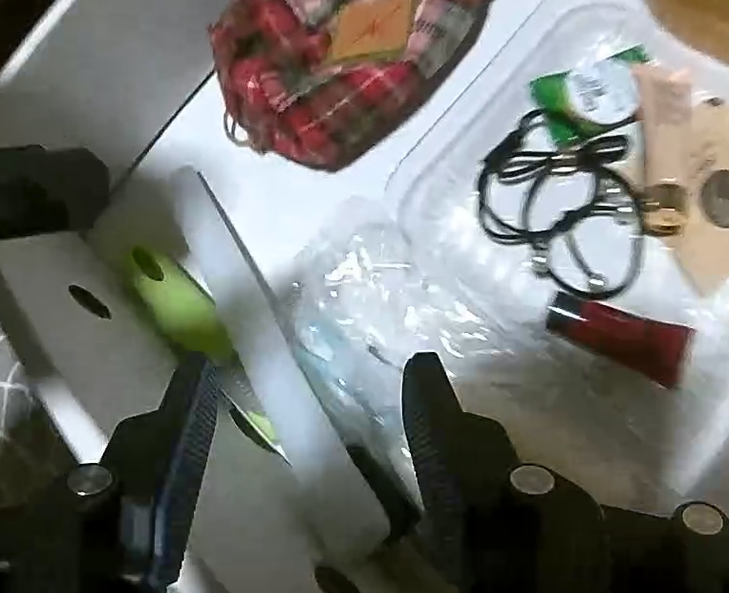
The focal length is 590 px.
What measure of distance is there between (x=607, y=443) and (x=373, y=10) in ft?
0.701

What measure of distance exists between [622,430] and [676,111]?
125 mm

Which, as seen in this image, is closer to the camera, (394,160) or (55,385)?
(55,385)

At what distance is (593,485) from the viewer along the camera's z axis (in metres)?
0.203

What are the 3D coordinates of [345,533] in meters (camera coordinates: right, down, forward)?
(-0.005, 0.084, 0.197)

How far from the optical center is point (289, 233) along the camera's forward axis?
0.870 feet

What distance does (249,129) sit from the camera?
26.3cm

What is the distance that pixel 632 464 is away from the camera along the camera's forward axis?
199 mm

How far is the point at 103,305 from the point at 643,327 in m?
0.216

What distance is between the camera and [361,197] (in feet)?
0.852

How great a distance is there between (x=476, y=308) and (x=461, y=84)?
0.343 feet

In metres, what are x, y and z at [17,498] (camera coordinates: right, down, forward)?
(-0.196, 0.125, 0.287)

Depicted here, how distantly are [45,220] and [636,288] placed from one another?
199mm

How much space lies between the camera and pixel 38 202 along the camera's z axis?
0.114m

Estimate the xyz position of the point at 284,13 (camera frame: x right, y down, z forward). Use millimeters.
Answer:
(-37, -136, 261)

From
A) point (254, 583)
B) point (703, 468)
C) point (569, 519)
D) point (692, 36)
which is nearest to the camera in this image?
point (569, 519)

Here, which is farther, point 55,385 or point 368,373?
point 368,373

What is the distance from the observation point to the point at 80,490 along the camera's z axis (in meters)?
0.075

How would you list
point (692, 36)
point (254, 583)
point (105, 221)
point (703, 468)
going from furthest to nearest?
point (105, 221) → point (692, 36) → point (703, 468) → point (254, 583)

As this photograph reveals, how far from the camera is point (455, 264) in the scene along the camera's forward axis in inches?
9.41

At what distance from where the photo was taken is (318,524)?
0.658 ft

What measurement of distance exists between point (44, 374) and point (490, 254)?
0.170m

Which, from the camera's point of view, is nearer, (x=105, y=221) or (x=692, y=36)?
(x=692, y=36)
